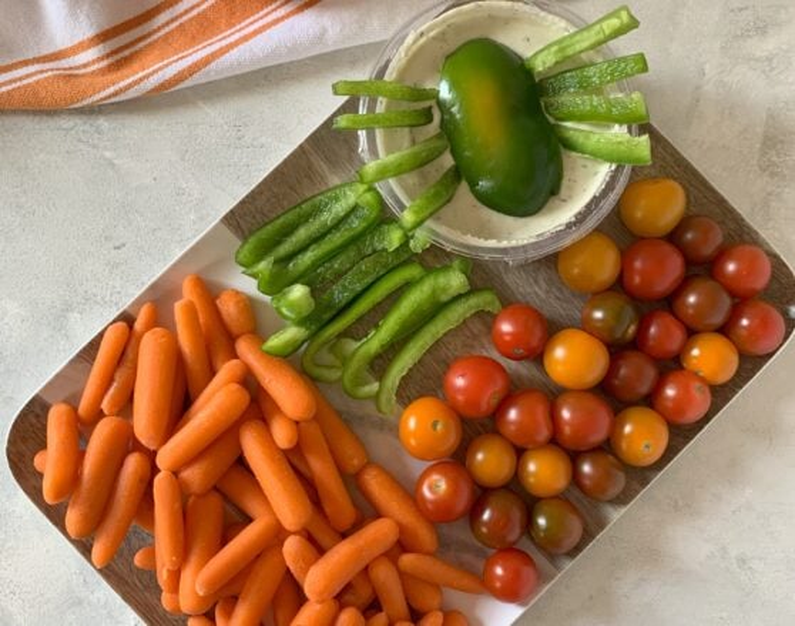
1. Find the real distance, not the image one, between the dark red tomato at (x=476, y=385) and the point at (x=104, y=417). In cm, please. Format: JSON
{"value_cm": 16.1}
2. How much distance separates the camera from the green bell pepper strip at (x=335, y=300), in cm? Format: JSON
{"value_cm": 59.6}
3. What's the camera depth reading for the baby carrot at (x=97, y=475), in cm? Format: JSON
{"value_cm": 58.4}
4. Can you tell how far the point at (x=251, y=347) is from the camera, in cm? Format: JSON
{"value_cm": 59.5}
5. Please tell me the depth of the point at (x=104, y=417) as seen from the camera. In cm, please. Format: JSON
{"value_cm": 60.0}
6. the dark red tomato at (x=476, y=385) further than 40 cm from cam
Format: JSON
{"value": true}
